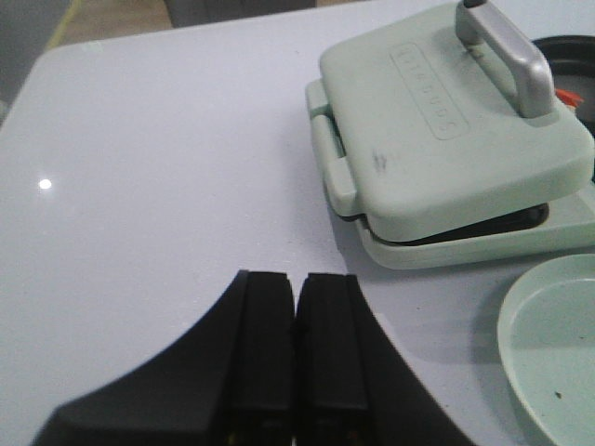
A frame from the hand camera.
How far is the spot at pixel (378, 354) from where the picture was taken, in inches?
Around 3.3 inches
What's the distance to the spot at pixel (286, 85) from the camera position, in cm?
Around 65.9 centimeters
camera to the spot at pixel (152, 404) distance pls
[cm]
Around 6.5 centimeters
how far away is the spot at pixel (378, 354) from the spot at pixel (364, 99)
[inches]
Around 13.9 inches
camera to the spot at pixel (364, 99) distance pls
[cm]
Around 41.4 centimeters
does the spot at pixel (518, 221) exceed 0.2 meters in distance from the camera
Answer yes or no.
Yes
